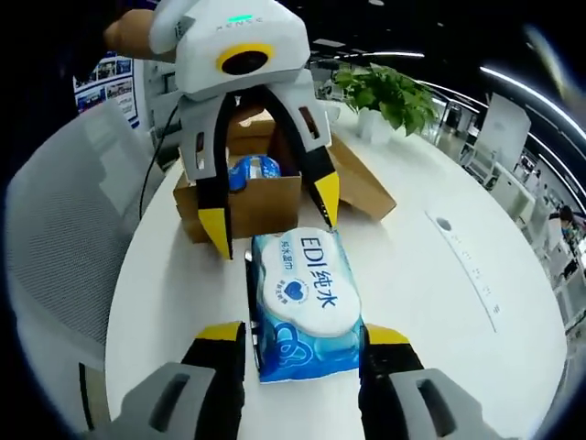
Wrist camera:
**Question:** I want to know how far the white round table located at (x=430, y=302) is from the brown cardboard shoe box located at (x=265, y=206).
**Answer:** 25.4 centimetres

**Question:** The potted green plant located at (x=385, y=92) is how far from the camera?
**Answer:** 44.7 centimetres

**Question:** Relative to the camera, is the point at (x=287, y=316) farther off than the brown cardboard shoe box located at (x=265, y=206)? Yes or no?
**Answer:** no

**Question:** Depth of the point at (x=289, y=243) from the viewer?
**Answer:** 17.7 centimetres

